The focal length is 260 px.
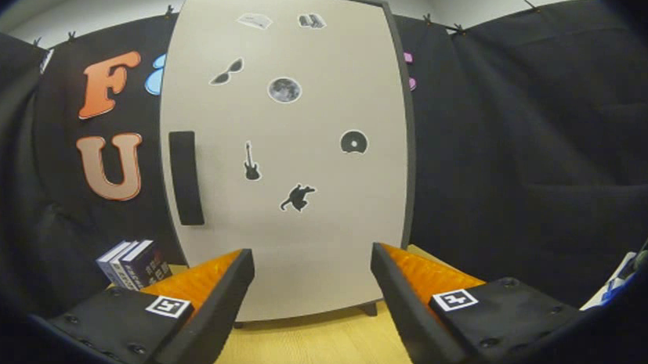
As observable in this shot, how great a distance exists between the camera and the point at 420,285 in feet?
0.331

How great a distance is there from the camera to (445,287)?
9.4 cm

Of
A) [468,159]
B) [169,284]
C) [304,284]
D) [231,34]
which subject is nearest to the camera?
[169,284]

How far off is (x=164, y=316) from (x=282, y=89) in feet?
0.813

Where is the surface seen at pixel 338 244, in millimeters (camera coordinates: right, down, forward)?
(18, 88, 305)

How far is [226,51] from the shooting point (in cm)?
22.4

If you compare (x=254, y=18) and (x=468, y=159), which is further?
(x=468, y=159)

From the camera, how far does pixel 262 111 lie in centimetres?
24.7

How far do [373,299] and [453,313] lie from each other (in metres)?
0.329

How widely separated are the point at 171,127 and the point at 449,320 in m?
0.277

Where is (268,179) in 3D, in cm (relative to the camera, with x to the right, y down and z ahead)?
(-5.8, -0.2, 26.2)

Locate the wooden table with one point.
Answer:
[302,358]

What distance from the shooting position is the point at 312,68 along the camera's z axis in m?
0.252

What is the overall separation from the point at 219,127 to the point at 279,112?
6.4 centimetres

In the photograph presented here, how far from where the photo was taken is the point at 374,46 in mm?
267

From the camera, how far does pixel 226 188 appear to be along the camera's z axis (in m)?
0.252

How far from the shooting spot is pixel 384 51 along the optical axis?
0.271 meters

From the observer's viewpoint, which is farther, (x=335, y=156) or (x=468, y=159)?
(x=468, y=159)
